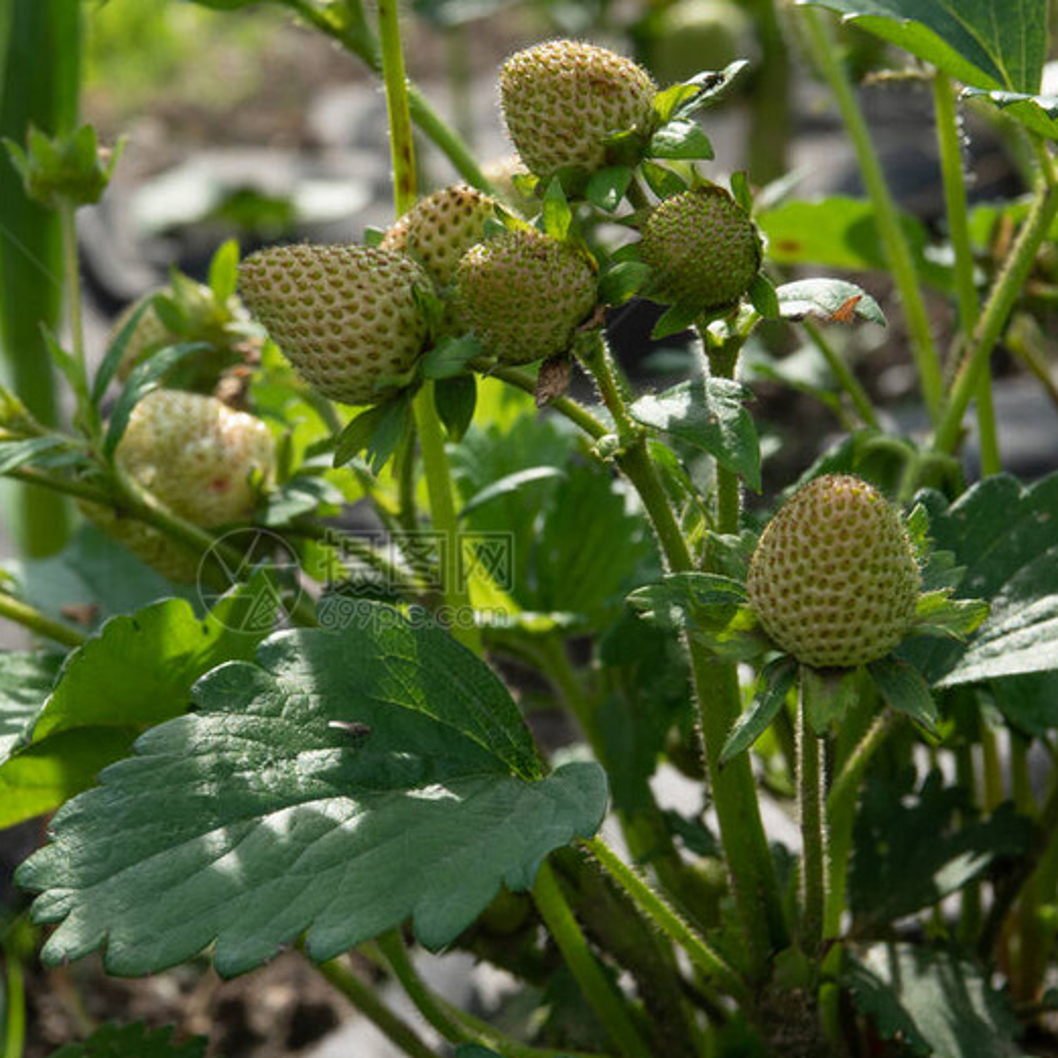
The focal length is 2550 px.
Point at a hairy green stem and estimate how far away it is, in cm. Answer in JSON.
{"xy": [703, 687], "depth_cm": 32.1}
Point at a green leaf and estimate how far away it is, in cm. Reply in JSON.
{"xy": [311, 807], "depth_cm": 30.3}
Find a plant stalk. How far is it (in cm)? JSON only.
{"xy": [587, 967], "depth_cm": 34.4}
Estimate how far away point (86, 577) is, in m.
0.414
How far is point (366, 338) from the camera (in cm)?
30.4
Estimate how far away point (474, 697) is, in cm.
31.7
